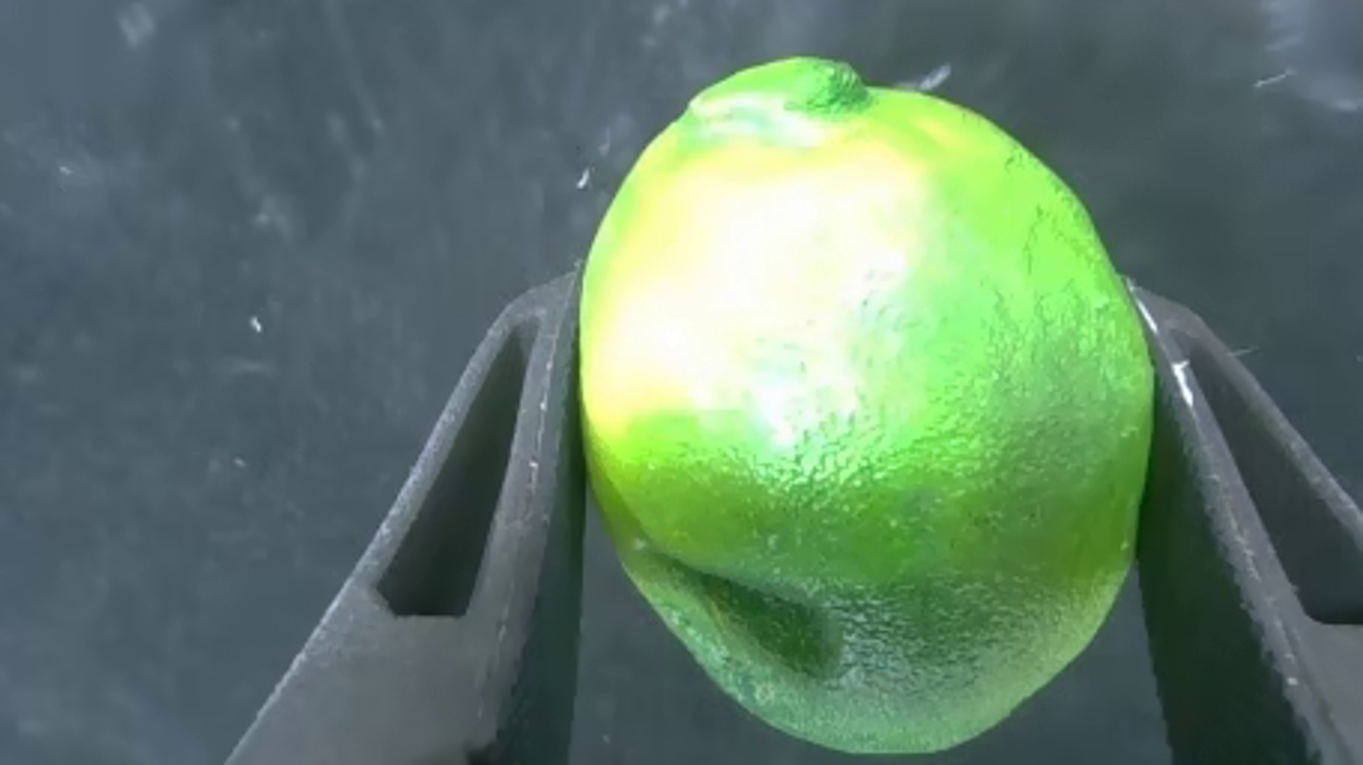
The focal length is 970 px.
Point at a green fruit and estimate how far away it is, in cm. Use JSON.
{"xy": [865, 381], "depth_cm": 8.4}
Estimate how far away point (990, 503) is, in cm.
8.7
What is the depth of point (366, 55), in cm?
13.7
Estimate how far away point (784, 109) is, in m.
0.09
